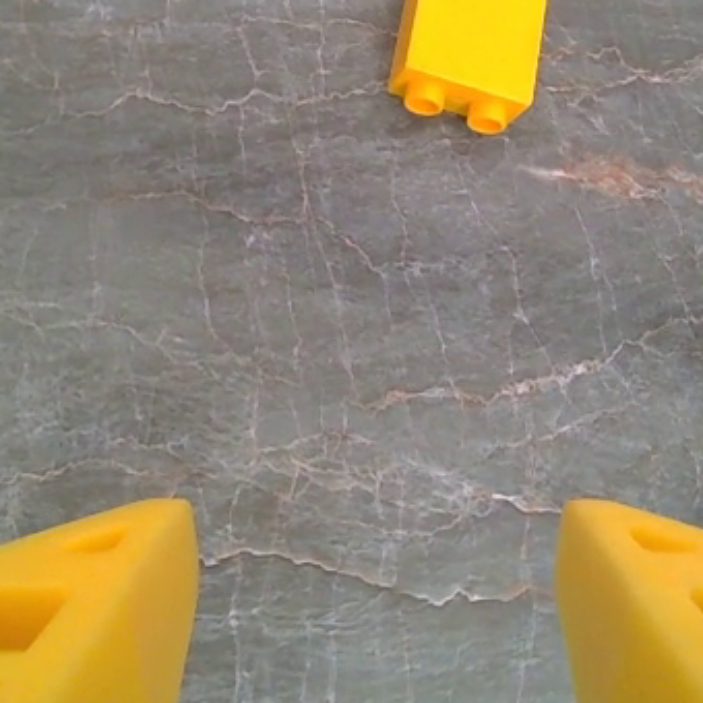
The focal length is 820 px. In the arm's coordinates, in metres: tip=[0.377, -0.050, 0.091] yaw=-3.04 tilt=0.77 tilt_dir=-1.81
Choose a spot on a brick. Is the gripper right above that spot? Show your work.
Brick: at (474, 29)
Where the gripper would land: (260, 503)
Offset right in the image: about 0.044 m
Offset up in the image: about 0.106 m
Image right, in the arm's axes = (cos(yaw), sin(yaw)) = (cos(-3.04), sin(-3.04)) = (-0.995, -0.101)
Image up, in the arm's axes = (-sin(yaw), cos(yaw)) = (0.101, -0.995)
Move = offset right * image right + offset up * image up = 0.044 * (-0.995, -0.101) + 0.106 * (0.101, -0.995) = (-0.033, -0.110) m
Target = tip + move = (0.377, -0.050) + (-0.033, -0.110) = (0.344, -0.160) m
Length of the move = sqrt((-0.033)^2 + (-0.110)^2) = 0.115 m
Lined up (within 0.02 m)? 0.115 >= 0.02, so no
